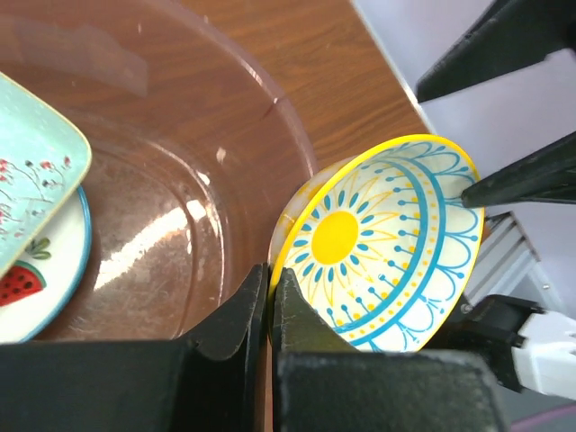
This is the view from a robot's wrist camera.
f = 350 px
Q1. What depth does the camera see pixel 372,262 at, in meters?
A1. Approx. 0.203 m

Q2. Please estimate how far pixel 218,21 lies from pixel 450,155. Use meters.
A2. Approx. 0.424 m

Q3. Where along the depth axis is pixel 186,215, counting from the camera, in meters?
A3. Approx. 0.381 m

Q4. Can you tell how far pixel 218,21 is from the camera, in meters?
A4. Approx. 0.463 m

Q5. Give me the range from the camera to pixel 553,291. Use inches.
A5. Approx. 23.8 in

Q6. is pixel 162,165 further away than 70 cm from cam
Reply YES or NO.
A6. NO

